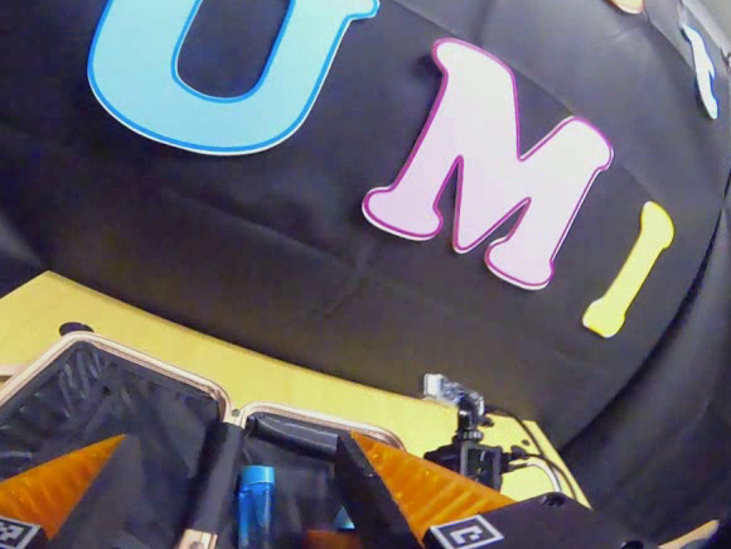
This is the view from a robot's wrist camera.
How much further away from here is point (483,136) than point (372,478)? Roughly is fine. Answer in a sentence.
I'd say 39 cm.
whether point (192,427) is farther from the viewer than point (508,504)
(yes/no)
yes
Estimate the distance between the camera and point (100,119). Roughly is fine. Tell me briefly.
Maybe 39 cm.
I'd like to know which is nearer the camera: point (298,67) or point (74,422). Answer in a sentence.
Point (74,422) sits closer.
